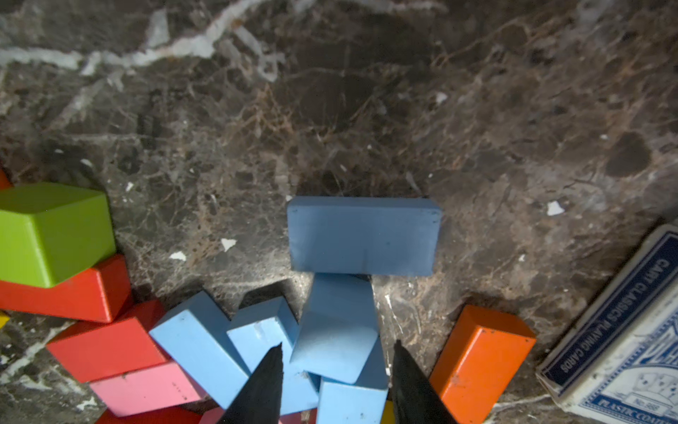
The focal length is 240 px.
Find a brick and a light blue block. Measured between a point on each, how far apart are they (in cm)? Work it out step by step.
Brick: pixel (491, 342), depth ~ 11.0 cm
Light blue block: pixel (337, 324), depth ~ 9.2 cm
Gap in the image plane ~ 7.3 cm
Depth gap = 11.0 - 9.2 = 1.8 cm
Distance = sqrt(gap in the image plane**2 + depth gap**2) = sqrt(7.3**2 + 1.8**2) = 7.5 cm
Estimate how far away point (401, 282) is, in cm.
12.0
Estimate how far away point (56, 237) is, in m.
0.094
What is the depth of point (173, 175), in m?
0.108
